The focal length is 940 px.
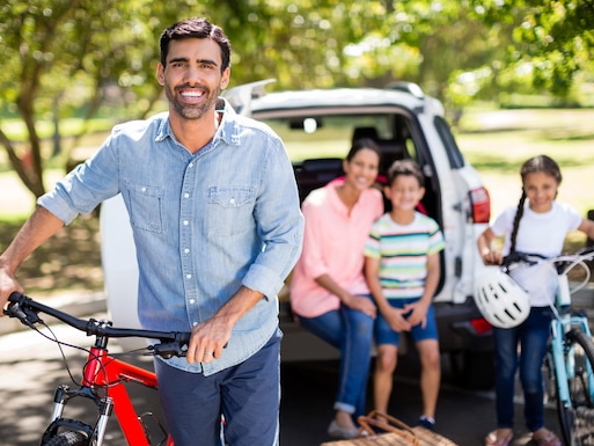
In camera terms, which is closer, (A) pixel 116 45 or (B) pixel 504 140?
(A) pixel 116 45

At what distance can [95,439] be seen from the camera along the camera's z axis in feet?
9.52

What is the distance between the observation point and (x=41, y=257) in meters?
10.9

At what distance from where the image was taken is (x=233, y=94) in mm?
5679

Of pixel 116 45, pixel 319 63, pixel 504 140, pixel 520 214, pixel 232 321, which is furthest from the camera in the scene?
pixel 504 140

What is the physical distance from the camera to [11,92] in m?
14.8

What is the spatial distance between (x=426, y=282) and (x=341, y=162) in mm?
1322

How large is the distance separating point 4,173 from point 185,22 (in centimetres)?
2320

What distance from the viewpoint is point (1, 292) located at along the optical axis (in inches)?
108

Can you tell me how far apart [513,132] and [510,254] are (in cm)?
3156

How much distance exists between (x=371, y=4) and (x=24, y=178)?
524 cm

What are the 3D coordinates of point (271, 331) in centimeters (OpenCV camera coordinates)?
(-8, 35, 304)

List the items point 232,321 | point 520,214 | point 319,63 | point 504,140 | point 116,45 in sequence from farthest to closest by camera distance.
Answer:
point 504,140, point 319,63, point 116,45, point 520,214, point 232,321

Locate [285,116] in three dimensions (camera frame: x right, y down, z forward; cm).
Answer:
(-7, -65, 575)

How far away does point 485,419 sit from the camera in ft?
18.3

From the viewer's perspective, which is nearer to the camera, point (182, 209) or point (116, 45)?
point (182, 209)

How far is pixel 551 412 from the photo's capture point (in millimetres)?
5695

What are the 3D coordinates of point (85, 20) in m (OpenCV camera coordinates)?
(-2.75, -2.63, 12.17)

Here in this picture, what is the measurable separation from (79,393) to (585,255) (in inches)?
109

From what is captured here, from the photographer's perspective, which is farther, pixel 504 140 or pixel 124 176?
pixel 504 140

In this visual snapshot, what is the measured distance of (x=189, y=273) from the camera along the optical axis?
2.89m

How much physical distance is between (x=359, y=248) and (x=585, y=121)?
33.8 meters

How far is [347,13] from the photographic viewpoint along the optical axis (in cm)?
1312
